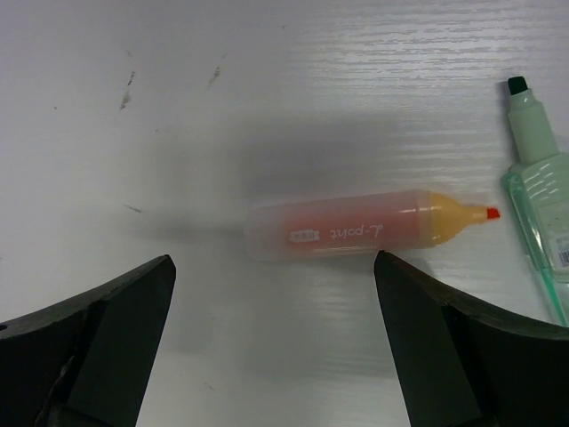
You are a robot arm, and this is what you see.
Query: If a scanner read the photo column by column starting from the left, which would it reach first: the pale green highlighter at <536, 181> or the orange highlighter at <418, 218>?
Result: the orange highlighter
Query: If the photo were cut along a vertical line running between the orange highlighter at <418, 218> and the pale green highlighter at <536, 181>, which piece would hold the pale green highlighter at <536, 181>, the right or left one?
Result: right
